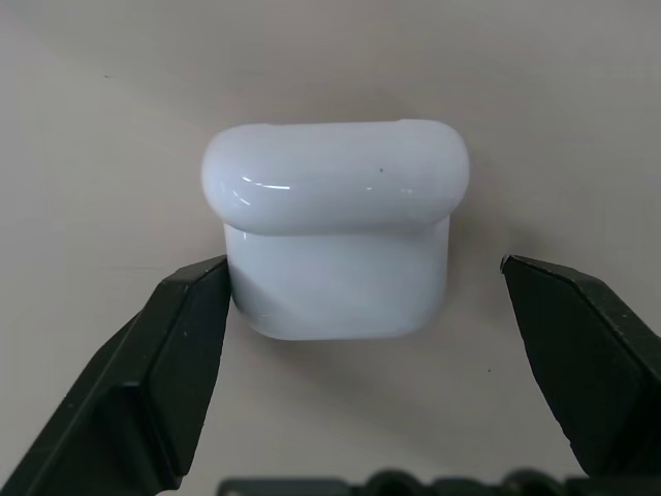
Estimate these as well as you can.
**Give the depth of the surface at <344, 326> relative to the camera. (in inches)**
around 3.4 in

**Need depth of the surface at <317, 196> from the camera. (in inches)**
around 2.7 in

**What distance is the surface at <375, 260> from the camera at in inches?**
around 3.2 in

**depth of the surface at <442, 197>
(in inches)**
around 2.9 in

**distance from the surface at <272, 131> to the surface at <442, 197> in inches?**
around 1.3 in

**Estimate the distance between the camera and the surface at <541, 267>. (in inches)**
around 3.2 in

**Please report the distance between the lens and the surface at <603, 321>. (in inches)**
around 2.6 in

**Along the viewing direction, how far away is the surface at <272, 131> in inches?**
around 3.0 in

